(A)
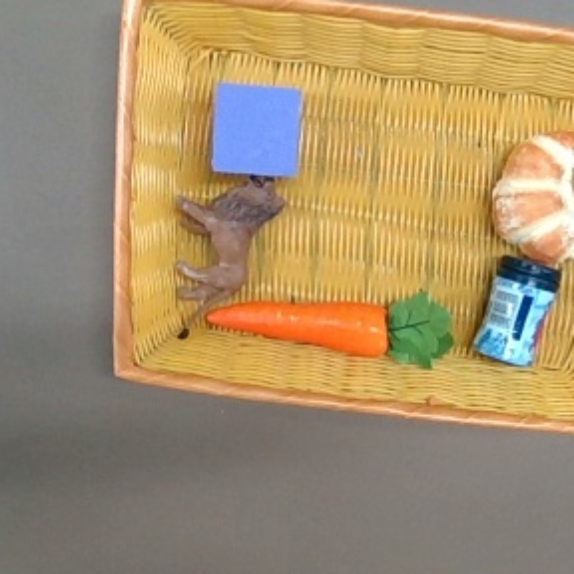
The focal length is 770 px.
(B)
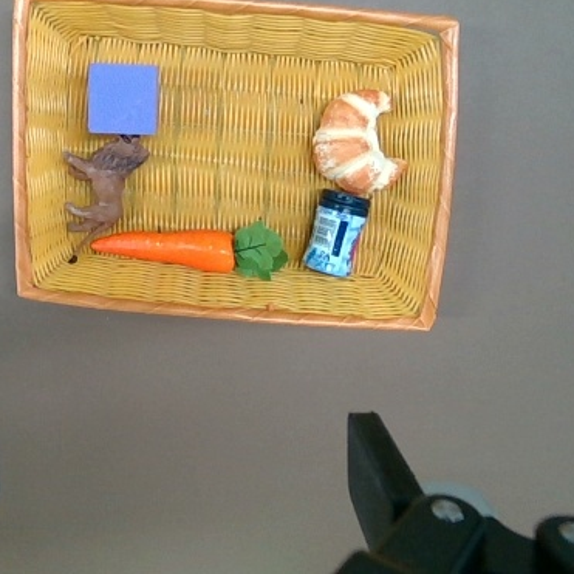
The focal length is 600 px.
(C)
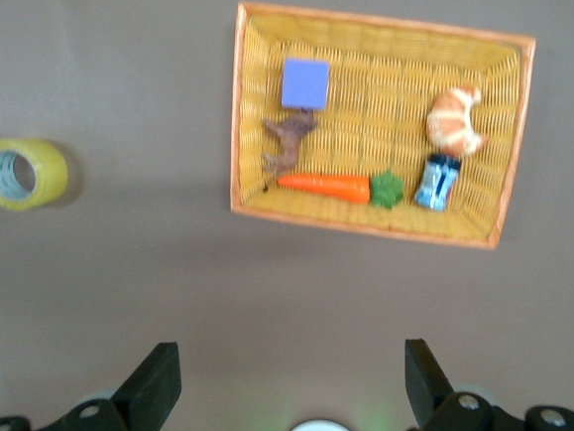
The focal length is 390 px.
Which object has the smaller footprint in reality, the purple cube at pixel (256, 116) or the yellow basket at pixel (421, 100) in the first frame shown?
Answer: purple cube
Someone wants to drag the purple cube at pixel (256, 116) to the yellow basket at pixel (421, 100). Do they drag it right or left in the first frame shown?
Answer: right
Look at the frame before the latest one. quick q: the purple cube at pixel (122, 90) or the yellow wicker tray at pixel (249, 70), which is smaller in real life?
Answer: purple cube
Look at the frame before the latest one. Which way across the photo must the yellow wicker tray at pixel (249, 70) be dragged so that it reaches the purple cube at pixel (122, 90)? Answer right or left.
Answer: left
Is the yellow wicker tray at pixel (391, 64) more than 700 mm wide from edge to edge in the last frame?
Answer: no
